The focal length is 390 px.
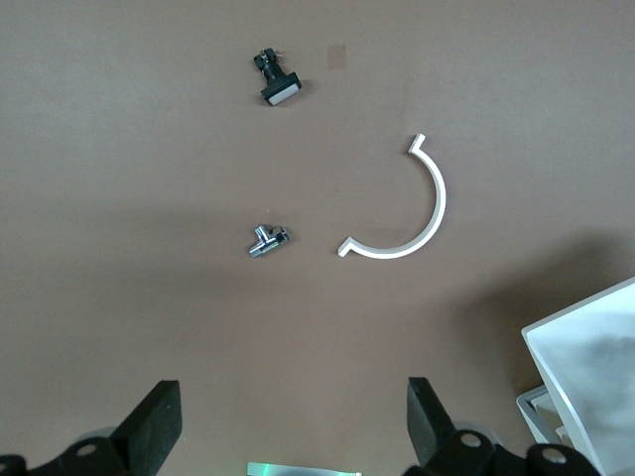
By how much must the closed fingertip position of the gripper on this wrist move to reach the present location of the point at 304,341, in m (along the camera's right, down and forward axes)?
(-0.015, 0.089, 0.420)

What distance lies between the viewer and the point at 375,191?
20.82 inches

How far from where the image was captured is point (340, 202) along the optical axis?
53.4cm

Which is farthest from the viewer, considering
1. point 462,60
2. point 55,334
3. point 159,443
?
point 55,334

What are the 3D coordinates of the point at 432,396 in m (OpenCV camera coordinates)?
(0.038, 0.053, 0.132)

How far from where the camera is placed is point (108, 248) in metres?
0.562

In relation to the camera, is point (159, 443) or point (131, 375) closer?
point (159, 443)

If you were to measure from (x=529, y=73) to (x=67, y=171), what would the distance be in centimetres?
63.5

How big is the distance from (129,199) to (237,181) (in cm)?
15.9

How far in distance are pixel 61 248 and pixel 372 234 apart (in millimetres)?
458

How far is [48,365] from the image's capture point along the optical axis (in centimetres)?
61.0

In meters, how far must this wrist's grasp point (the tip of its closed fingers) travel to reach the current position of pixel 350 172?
0.396

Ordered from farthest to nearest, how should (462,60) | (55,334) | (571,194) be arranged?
1. (55,334)
2. (571,194)
3. (462,60)

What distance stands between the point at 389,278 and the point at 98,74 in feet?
1.585

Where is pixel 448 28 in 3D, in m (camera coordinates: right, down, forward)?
(0.161, -0.268, 0.478)

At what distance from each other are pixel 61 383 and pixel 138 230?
298 mm

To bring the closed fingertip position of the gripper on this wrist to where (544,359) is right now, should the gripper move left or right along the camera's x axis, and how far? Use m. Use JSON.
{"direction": "right", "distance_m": 0.255}

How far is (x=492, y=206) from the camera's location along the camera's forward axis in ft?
1.731

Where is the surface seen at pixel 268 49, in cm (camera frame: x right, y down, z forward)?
(-6.6, -24.4, 48.2)

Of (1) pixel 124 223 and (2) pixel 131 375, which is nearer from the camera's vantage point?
(1) pixel 124 223

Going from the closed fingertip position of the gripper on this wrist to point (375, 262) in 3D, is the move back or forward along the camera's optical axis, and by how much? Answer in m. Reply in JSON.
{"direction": "forward", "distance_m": 0.387}

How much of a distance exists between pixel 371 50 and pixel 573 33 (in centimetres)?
25.1

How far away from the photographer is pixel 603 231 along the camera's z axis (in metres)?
0.529

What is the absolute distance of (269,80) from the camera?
48.5cm

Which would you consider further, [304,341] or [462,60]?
[304,341]

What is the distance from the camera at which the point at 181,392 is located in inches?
24.05

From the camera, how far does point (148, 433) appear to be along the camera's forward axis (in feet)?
0.402
